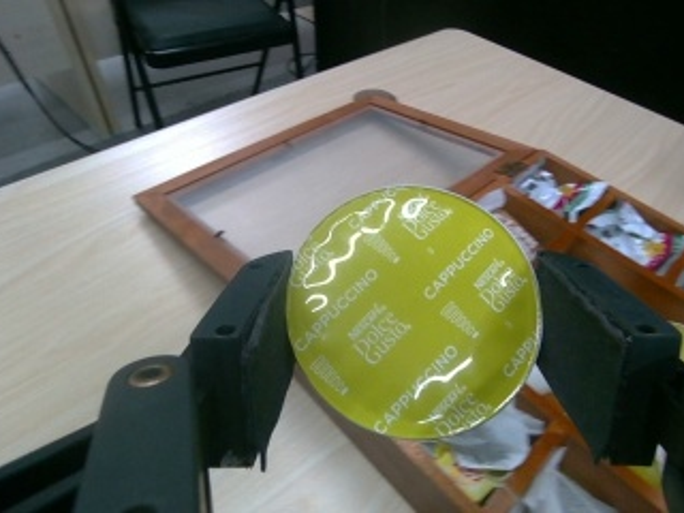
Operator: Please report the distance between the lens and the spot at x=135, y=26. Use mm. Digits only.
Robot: 1141
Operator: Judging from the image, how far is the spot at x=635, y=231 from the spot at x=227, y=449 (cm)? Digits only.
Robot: 33.4
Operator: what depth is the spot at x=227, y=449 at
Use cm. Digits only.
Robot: 7.3
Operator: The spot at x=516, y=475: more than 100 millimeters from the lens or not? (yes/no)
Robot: yes
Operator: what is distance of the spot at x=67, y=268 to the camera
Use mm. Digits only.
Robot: 330
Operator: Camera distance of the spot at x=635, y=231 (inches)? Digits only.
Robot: 12.4
